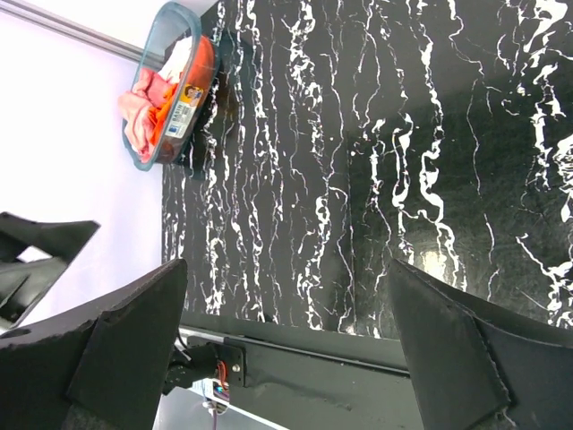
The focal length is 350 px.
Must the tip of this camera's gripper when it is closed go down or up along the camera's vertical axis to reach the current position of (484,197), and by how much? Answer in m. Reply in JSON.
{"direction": "up", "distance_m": 0.043}

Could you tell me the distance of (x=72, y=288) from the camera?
2.663 feet

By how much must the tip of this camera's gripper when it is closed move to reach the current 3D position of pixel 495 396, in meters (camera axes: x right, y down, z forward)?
(0.044, 0.017, -0.078)

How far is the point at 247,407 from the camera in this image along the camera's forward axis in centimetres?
62.8

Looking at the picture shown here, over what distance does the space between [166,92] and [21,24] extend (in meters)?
0.351

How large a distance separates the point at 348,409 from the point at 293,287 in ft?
0.638

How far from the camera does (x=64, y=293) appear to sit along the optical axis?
0.798 meters

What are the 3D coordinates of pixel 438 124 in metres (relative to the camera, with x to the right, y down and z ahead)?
(0.180, -0.115, 0.423)

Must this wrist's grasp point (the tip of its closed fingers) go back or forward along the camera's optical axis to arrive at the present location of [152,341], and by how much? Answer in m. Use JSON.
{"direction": "back", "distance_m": 0.039}

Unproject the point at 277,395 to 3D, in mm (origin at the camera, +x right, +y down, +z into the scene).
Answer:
(-20, 293, 578)

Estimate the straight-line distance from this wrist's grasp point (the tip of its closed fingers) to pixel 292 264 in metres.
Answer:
0.433

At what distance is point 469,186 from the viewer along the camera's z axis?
394 millimetres

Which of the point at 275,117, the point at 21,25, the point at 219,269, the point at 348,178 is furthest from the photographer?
the point at 21,25

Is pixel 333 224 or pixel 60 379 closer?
pixel 60 379

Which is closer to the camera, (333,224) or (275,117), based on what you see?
(333,224)

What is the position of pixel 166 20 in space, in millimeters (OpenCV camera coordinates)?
(-293, -470, 821)

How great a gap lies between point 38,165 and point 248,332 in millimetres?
610

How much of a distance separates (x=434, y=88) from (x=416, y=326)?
0.394 m

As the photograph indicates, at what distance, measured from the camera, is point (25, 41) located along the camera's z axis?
784mm

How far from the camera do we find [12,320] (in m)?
0.356

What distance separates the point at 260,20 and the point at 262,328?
0.585m

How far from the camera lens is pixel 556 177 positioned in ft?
1.110

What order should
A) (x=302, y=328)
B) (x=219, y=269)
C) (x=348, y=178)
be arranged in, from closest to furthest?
(x=348, y=178) < (x=302, y=328) < (x=219, y=269)

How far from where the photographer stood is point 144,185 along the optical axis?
3.129 feet

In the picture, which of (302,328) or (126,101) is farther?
(126,101)

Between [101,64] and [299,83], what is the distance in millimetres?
615

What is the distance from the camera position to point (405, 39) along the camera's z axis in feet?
1.512
